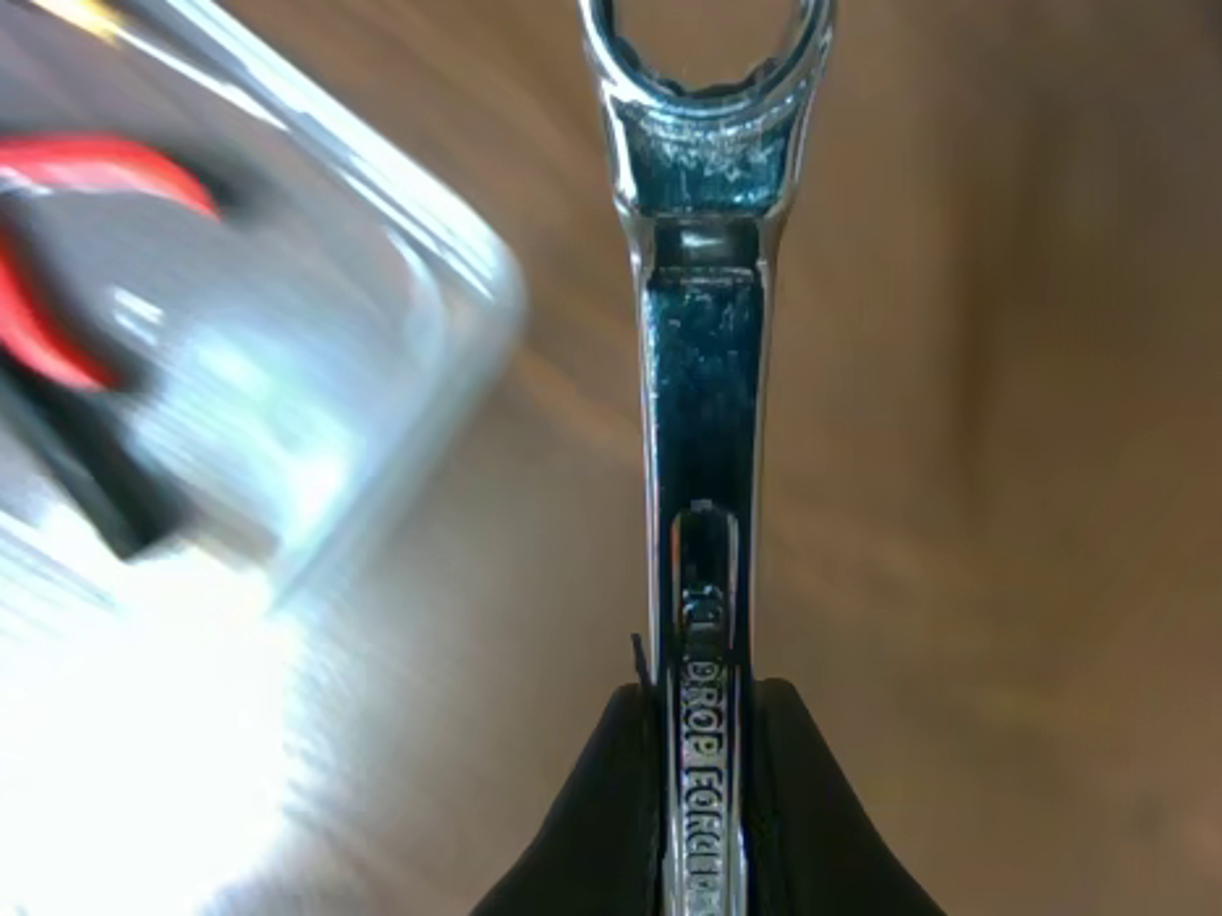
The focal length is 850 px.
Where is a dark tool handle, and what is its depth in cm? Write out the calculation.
Location: (129, 501)
Opposite edges: (46, 466), (106, 416)
Apparent size = √((106 - 46)² + (466 - 416)²) = 78 px
Real size ≈ 2.5 cm
Distance from the camera = focal length · real size / apparent size = 850 · 2.5 / 78 = 27.2 cm
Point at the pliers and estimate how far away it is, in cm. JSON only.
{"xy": [40, 370], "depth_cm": 26.4}
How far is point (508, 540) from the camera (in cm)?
29.5
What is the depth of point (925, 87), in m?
0.291
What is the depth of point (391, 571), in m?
0.291
